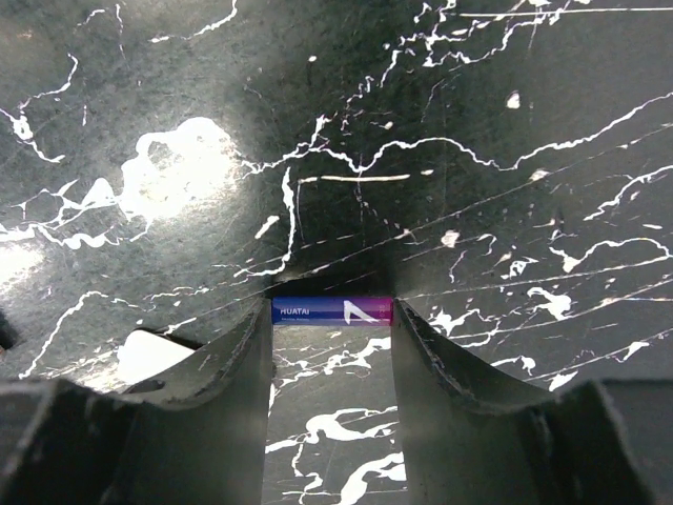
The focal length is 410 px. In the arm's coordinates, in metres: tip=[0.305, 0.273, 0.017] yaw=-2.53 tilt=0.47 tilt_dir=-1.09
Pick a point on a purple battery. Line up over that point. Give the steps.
Purple battery: pixel (317, 310)
Going straight down, the gripper lands at: (335, 310)
Offset right in the picture ≈ -0.007 m
Offset up in the picture ≈ 0.001 m
Picture right, in the arm's axes = (cos(yaw), sin(yaw)) = (cos(-2.53), sin(-2.53)) = (-0.819, -0.574)
Picture up, in the arm's axes = (-sin(yaw), cos(yaw)) = (0.574, -0.819)
Move = offset right · picture right + offset up · picture up = -0.007 · (-0.819, -0.574) + 0.001 · (0.574, -0.819) = (0.006, 0.003) m
New position = tip + move = (0.305, 0.273) + (0.006, 0.003) = (0.311, 0.276) m
Distance to move = √(0.006² + 0.003²) = 0.007 m
Lined up already (within 0.02 m)? 0.007 < 0.02, so yes
